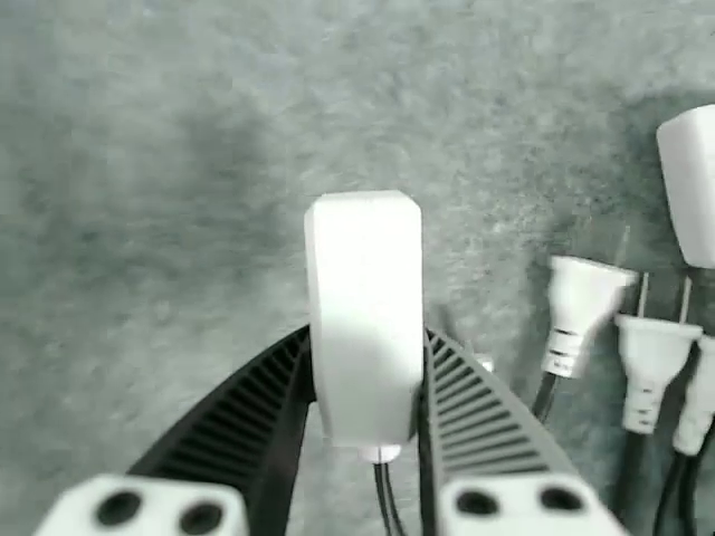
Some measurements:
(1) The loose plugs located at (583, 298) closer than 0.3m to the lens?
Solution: yes
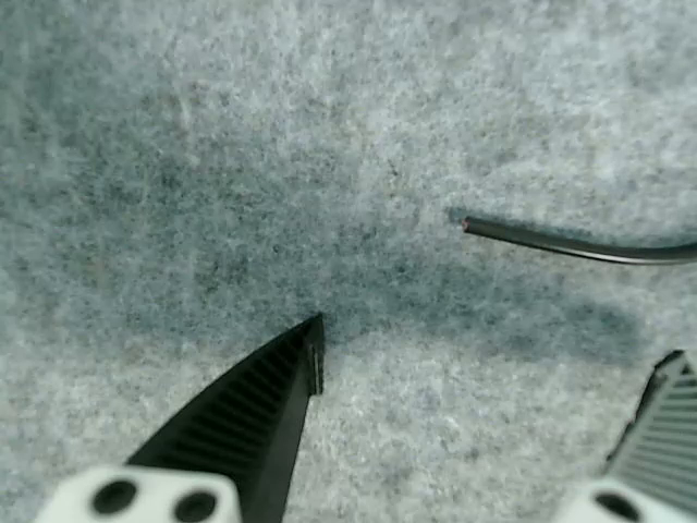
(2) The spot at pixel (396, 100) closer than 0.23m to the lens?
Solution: yes
